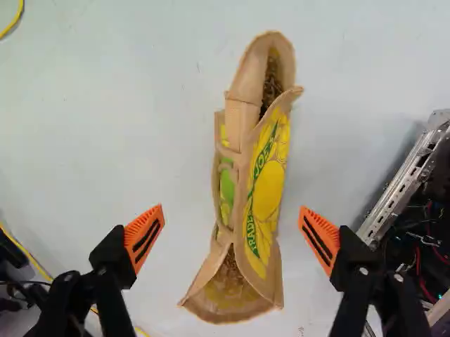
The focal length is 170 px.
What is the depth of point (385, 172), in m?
0.506
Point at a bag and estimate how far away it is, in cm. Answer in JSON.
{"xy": [267, 189], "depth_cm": 42.0}
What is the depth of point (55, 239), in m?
0.730
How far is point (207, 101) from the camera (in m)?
0.509
